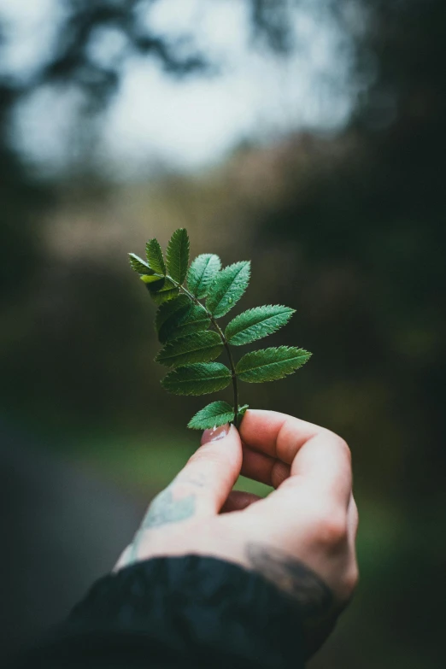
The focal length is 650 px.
Does the leaf stem at (224, 344) appear closer to the camera than the spot at pixel (325, 484) in this picture? Return a boolean. false
What distance is the green plant sprig from the camera at? Round it. It's roughly 35 centimetres from the lens.
How far into the scene is the spot at pixel (199, 326), counting from the camera? Round it. 34 centimetres, roughly.
How far away from the viewer does the spot at pixel (168, 343) sit? Round it. I'd estimate 34 centimetres.
How far apart are the spot at pixel (325, 484) and the leaf stem at (224, 344) in real space, point to point? Round it. roughly 9 centimetres
